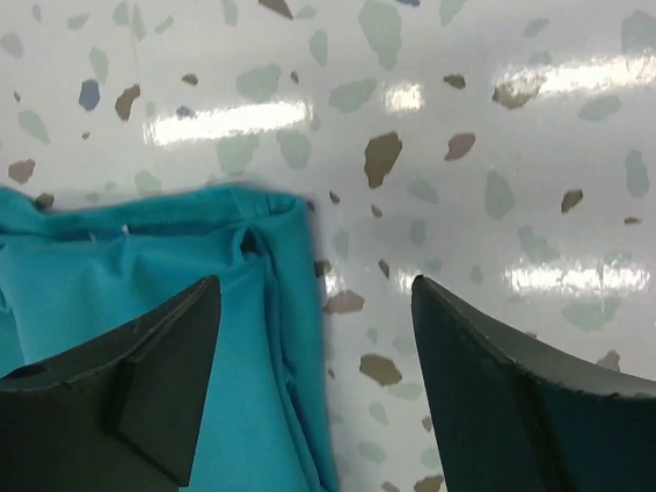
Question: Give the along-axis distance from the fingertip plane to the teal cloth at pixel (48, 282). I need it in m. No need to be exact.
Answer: approx. 0.03 m

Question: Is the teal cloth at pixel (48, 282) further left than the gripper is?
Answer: yes

